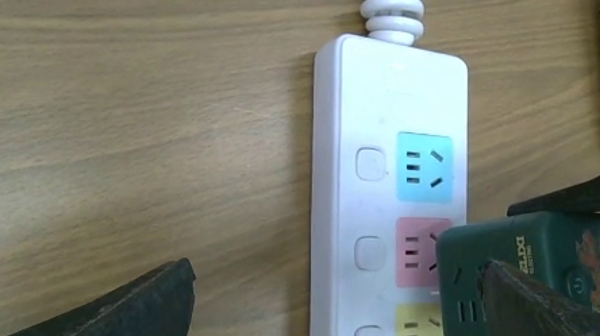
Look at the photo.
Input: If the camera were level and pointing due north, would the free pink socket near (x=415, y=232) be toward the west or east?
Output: east
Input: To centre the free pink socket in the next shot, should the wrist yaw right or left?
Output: right
